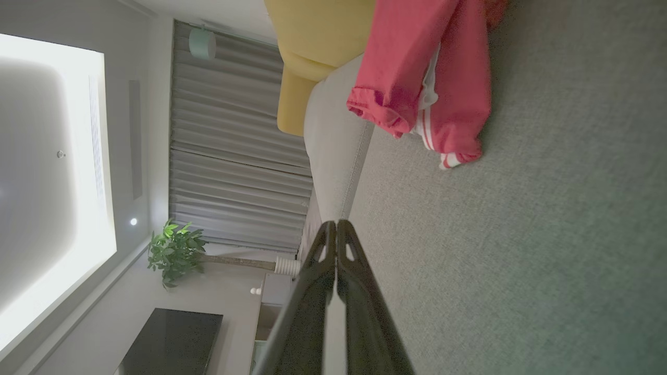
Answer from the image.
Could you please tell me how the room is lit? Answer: Brightly, by glowing ceiling lights.
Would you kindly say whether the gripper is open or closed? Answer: The gripper looks closed, with its fingertips together.
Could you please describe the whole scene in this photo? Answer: The view is turned sideways and shows a room with a grey upholstered surface, with a red garment and yellow cushions on it. Grey curtains, a leafy plant, a dark screen and a lit ceiling recess are in the background. A dark gripper reaches in from the bottom edge.
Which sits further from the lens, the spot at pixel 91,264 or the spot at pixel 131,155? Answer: the spot at pixel 131,155
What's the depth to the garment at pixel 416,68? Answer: approximately 15 centimeters
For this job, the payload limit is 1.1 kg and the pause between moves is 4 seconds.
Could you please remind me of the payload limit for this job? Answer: The payload limit is 1.1 kg.
